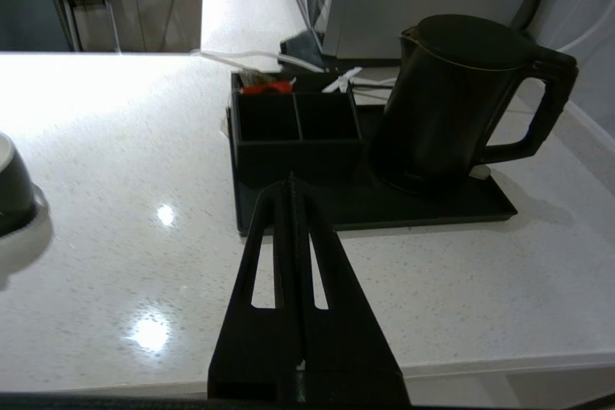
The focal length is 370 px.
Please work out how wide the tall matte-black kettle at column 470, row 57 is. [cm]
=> 18.3 cm
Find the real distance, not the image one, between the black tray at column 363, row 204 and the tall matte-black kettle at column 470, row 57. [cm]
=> 19.8 cm
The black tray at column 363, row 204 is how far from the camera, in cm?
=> 47.0 cm
